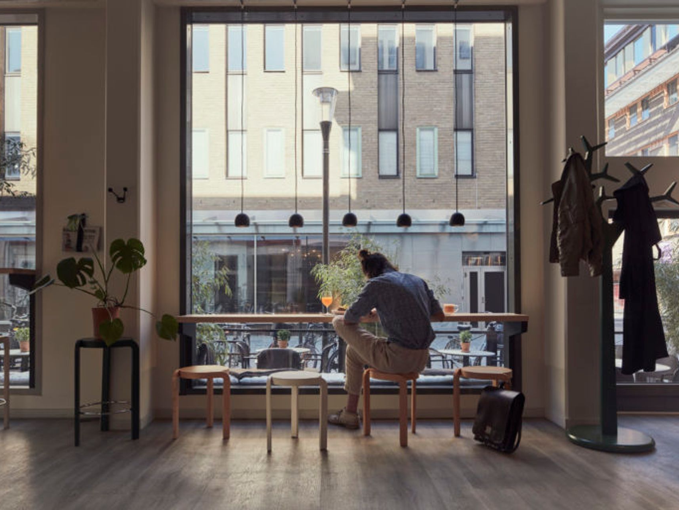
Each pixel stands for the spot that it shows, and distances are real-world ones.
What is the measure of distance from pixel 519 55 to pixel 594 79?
2.54 feet

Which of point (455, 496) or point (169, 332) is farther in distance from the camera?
point (169, 332)

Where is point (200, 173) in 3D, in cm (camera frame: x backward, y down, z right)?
(-605, -75, -127)

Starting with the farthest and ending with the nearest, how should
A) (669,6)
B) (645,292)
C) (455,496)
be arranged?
(669,6) > (645,292) > (455,496)

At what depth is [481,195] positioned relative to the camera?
6.09 m

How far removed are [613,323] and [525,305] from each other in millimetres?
1027

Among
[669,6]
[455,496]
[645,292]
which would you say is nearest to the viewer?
[455,496]

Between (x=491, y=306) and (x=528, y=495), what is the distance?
2.45 meters

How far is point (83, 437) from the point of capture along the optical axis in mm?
5015

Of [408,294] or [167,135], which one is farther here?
[167,135]

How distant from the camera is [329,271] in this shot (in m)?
6.03

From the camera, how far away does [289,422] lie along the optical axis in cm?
563

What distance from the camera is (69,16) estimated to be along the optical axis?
5.84 meters

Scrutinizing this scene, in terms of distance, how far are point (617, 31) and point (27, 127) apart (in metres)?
5.29

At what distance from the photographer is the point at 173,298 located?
5838 millimetres

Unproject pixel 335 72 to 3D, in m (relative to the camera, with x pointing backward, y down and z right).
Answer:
(-6.23, -1.72, -0.04)

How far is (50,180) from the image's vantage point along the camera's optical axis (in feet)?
19.1

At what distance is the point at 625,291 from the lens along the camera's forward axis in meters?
4.90

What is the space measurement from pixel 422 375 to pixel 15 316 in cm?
363

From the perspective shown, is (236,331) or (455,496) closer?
(455,496)

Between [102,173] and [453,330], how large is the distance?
3405mm

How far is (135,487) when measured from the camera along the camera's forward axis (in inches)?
150

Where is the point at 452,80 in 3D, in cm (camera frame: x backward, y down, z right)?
(-619, -162, 105)
